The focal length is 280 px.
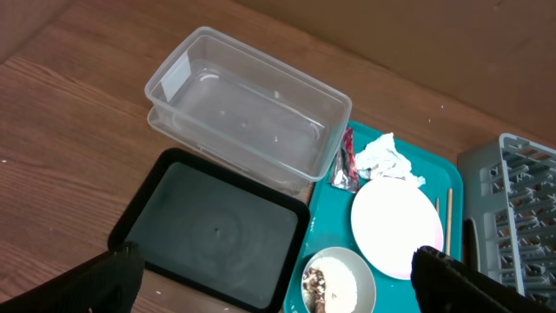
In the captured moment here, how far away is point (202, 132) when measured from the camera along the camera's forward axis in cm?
45.8

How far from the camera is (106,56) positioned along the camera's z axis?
1.833ft

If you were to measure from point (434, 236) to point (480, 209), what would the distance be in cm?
10.9

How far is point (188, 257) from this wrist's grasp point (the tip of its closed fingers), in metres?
0.40

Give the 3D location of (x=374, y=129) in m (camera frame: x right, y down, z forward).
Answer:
(0.205, -0.059, 0.602)

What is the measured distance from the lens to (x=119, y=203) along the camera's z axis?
0.45 metres

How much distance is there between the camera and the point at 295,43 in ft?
2.25

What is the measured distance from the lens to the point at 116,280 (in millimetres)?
80

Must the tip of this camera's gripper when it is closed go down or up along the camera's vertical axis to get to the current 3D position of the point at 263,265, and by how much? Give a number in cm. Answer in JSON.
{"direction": "down", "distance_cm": 14.3}

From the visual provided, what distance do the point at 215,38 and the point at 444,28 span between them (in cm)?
47.0

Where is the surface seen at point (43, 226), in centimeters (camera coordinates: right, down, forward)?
(-35.3, 10.4, 41.9)

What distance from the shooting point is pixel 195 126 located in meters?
0.45

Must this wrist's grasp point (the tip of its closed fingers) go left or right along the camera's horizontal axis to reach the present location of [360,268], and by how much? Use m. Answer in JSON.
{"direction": "right", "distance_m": 0.133}

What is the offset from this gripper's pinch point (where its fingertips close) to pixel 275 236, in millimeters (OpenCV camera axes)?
(-4, 101, 389)

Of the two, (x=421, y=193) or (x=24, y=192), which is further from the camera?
(x=421, y=193)

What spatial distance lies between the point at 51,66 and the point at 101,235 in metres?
0.34

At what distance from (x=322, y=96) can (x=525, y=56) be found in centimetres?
43.8

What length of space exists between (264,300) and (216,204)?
17.1 cm

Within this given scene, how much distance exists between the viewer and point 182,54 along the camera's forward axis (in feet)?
1.59

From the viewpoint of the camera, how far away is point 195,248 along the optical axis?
45.0 cm

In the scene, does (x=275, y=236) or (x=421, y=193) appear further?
(x=421, y=193)

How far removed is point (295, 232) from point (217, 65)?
14.35 inches

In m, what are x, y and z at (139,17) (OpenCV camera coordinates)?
(-0.306, -0.307, 0.615)

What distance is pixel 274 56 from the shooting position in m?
0.65
